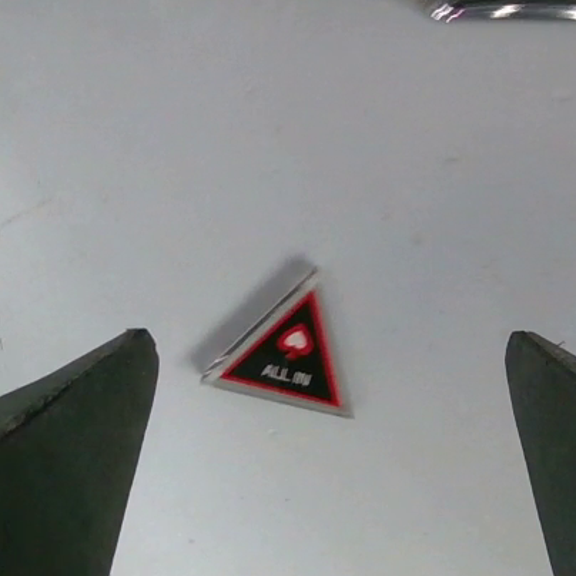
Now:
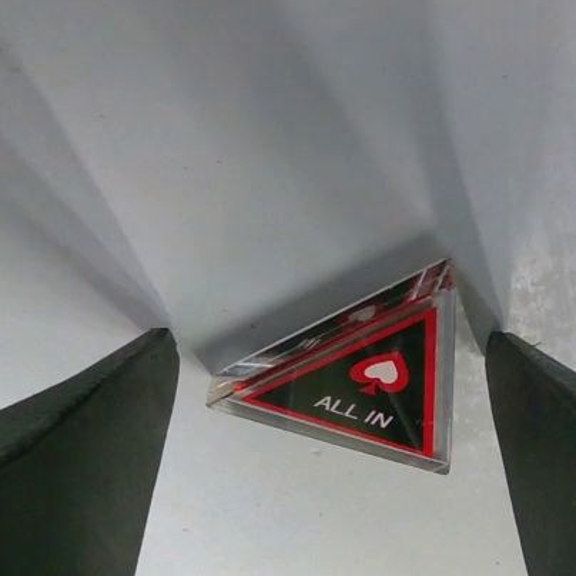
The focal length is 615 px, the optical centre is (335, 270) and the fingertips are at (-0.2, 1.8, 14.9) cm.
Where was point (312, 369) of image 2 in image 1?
[256, 346]
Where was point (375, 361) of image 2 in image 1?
[290, 333]
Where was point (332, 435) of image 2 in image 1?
[279, 397]
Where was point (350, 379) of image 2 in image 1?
[278, 349]
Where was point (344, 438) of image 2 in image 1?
[286, 398]
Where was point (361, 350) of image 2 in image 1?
[280, 326]
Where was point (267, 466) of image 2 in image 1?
[244, 451]
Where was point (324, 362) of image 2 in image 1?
[262, 339]
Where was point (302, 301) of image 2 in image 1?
[247, 307]
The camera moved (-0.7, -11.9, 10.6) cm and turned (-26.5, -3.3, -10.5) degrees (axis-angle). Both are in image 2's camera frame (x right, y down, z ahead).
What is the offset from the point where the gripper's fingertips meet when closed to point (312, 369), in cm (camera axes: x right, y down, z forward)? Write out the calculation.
In image 1: (256, 346)
Lens distortion: small
Corrected for the turn = (256, 346) rotated by (26.5, 3.3, 10.5) degrees = (303, 41)
Shift in y = 41 - 369 = -328 px
Pixels from centre = 41 - 270 = -229 px
Depth = (focal length * move down - pixels from centre * move ahead) / shift = (615 * (-11.9) - (-229) * 10.6) / (-328) = (-7318.5 - (-2427.4)) / (-328) = -4891.1 / (-328) = 14.9 cm
Right of the camera = (x - centre x) * depth / focal length = (312 - 335) * 14.9 / 615 = -0.6 cm
Down from the camera = (y - centre y) * depth / focal length = (369 - 270) * 14.9 / 615 = 2.4 cm
Offset = (right, down, depth) - fingertips = (-0.6, 2.4, 14.9) - (-0.2, 1.8, 14.9) = (-0.4, 0.6, 0.0) cm
Between the fingers? yes
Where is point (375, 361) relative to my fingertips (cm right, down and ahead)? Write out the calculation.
In image 1: (290, 333)
Lens distortion: small
Corrected for the turn = (290, 333) rotated by (26.5, 3.3, 10.5) degrees = (340, 33)
Shift in y = 33 - 361 = -328 px
Pixels from centre = 33 - 270 = -237 px
Depth = (focal length * move down - pixels from centre * move ahead) / shift = (615 * (-11.9) - (-237) * 10.6) / (-328) = (-7318.5 - (-2512.2)) / (-328) = -4806.3 / (-328) = 14.7 cm
Right of the camera = (x - centre x) * depth / focal length = (375 - 335) * 14.7 / 615 = 1.0 cm
Down from the camera = (y - centre y) * depth / focal length = (361 - 270) * 14.7 / 615 = 2.2 cm
Offset = (right, down, depth) - fingertips = (1.0, 2.2, 14.7) - (-0.2, 1.8, 14.9) = (1.2, 0.4, -0.2) cm
Between the fingers? yes
